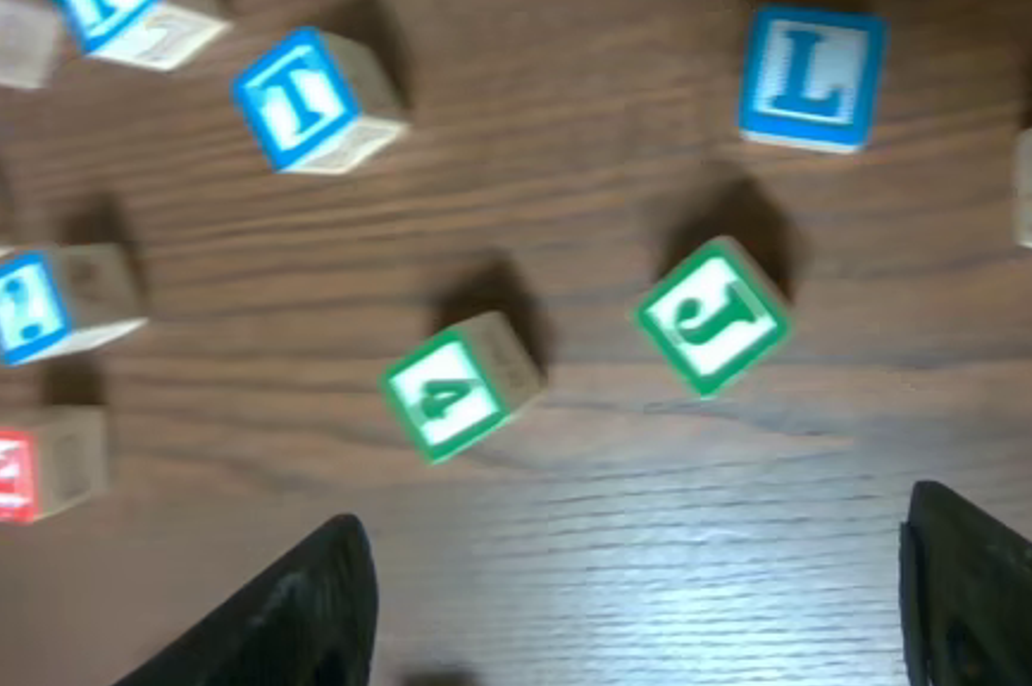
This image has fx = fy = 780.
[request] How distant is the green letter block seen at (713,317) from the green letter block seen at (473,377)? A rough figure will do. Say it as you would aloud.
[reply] Three inches.
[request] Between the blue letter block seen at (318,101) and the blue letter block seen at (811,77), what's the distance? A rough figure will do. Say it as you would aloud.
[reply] Five inches.
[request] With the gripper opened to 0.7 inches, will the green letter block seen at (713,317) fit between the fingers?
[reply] No.
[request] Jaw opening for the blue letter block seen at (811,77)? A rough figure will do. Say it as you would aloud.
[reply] One inch.
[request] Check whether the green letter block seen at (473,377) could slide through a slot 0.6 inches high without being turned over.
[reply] No.
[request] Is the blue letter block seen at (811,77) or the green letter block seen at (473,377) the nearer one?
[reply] The blue letter block.
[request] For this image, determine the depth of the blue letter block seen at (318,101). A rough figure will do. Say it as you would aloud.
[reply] Eight inches.
